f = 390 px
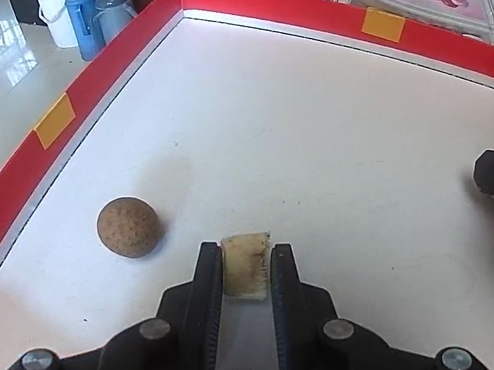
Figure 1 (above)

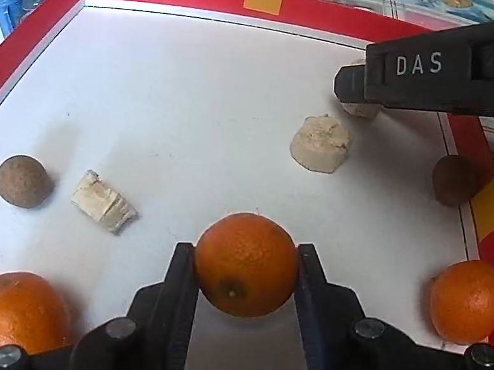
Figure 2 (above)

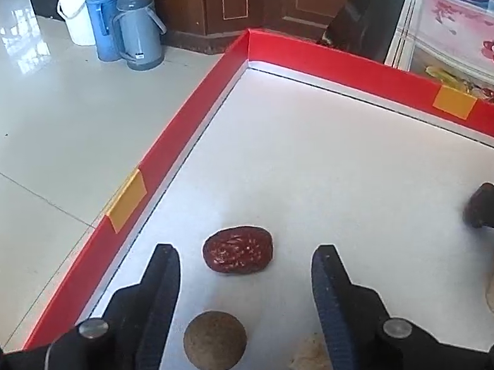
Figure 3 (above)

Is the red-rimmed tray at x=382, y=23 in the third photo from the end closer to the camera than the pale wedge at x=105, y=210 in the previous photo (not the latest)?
No
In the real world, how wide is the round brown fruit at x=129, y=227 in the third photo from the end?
Roughly 2.4 centimetres
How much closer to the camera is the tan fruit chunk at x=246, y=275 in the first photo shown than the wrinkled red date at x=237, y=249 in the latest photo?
2.8 centimetres
